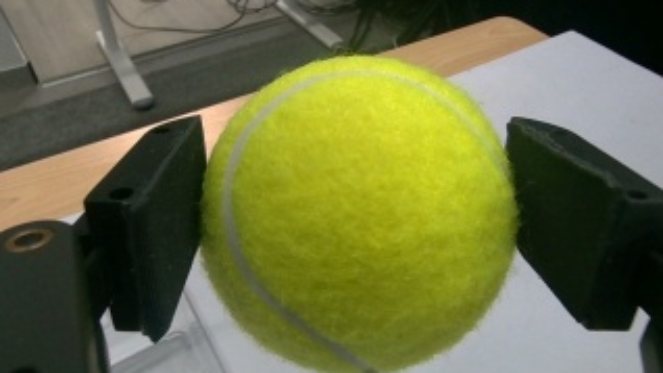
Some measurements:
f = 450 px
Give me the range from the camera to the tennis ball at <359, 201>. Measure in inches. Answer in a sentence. Measured from the camera, the tennis ball at <359, 201> is 3.3 in away.
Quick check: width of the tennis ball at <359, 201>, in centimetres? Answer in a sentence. To fit around the tennis ball at <359, 201>, the fingers should spread 6.8 cm.
